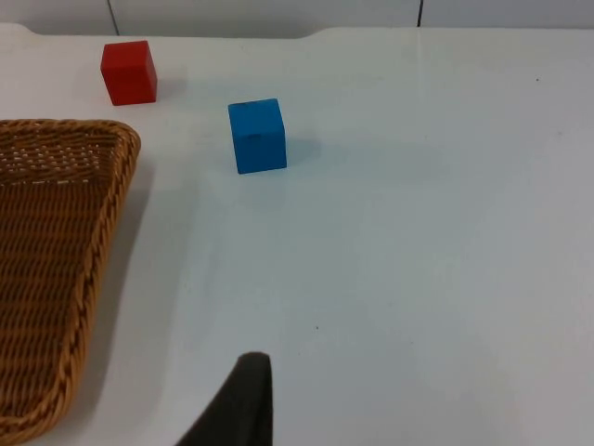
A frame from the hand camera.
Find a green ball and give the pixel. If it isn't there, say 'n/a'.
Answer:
n/a
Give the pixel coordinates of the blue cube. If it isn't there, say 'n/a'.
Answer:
<257, 137>
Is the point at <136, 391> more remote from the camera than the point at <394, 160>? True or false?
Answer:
false
